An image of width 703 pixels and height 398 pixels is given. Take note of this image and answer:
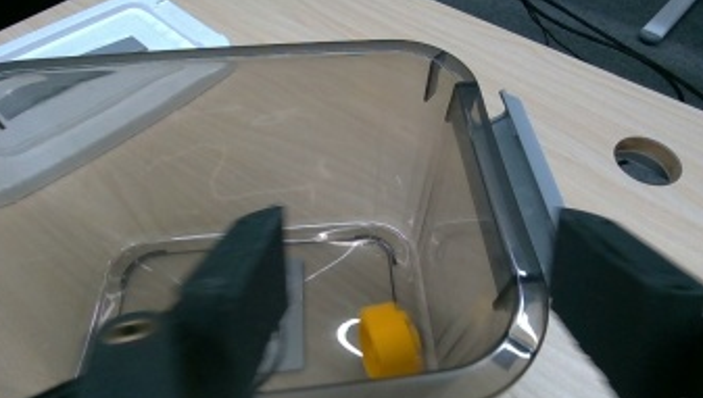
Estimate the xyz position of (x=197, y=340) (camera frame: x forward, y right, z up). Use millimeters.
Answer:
(68, -23, -21)

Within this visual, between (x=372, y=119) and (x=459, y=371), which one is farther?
(x=372, y=119)

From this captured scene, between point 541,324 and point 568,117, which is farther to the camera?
point 568,117

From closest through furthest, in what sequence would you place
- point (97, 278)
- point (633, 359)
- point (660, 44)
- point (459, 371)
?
point (633, 359) < point (459, 371) < point (97, 278) < point (660, 44)

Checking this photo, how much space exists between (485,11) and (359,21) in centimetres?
129.3

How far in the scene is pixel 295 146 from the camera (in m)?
0.26

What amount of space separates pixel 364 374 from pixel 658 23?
5.542 ft

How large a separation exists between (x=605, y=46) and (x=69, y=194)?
5.284 ft

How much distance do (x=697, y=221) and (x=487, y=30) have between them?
0.830ft

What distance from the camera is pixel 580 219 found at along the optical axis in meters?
0.09

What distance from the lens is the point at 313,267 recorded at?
0.29 meters

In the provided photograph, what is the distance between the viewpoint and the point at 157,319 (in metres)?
0.07

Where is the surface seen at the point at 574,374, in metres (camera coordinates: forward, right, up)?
(0.244, 0.126, -0.099)

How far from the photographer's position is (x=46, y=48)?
42.7 centimetres

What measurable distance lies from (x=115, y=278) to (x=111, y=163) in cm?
7.9

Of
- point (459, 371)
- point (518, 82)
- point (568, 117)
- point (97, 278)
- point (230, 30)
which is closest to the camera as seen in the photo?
point (459, 371)

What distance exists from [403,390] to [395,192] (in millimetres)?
171

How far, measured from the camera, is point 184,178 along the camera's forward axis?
27.4 centimetres

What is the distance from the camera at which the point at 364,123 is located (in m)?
0.25

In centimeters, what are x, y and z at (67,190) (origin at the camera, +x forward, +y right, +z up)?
(25.9, -15.6, 0.4)

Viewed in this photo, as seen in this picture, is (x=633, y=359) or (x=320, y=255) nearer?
(x=633, y=359)

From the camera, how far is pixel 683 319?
6.3cm

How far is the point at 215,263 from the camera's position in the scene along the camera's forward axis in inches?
3.11
